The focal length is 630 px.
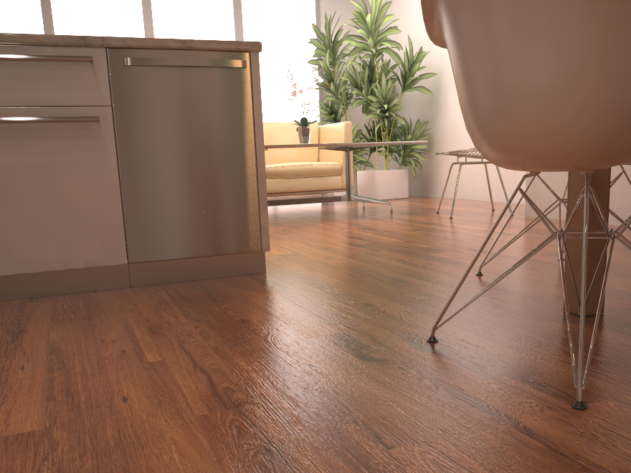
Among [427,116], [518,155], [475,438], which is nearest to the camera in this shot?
[475,438]

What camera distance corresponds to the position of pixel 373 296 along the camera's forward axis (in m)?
2.08

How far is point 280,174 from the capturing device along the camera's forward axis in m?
5.98

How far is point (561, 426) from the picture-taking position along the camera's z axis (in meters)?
1.02

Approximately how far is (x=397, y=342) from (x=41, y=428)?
2.68 ft

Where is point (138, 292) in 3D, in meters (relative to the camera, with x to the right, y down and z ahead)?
(-0.64, 0.21, 2.30)

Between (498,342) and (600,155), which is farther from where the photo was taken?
(498,342)

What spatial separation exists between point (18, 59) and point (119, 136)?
15.4 inches

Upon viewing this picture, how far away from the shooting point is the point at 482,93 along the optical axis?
1.26 m

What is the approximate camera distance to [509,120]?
47.9 inches

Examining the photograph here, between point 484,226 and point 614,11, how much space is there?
9.68 ft

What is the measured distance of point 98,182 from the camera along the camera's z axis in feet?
7.62

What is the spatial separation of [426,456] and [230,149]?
175 centimetres

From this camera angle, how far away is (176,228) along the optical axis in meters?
2.43

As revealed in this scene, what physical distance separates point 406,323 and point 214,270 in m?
1.04

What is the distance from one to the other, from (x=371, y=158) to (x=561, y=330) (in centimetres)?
678

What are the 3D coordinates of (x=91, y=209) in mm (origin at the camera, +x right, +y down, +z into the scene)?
(-810, -95, 2322)

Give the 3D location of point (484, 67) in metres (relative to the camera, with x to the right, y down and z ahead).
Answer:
(0.32, -0.32, 1.23)

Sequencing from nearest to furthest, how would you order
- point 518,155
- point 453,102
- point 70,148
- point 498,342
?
point 518,155 < point 498,342 < point 70,148 < point 453,102

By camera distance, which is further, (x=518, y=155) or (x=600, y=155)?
(x=518, y=155)

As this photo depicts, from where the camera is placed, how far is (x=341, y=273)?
2.52 metres

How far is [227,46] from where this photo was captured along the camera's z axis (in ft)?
8.00

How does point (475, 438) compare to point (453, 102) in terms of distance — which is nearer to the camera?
point (475, 438)
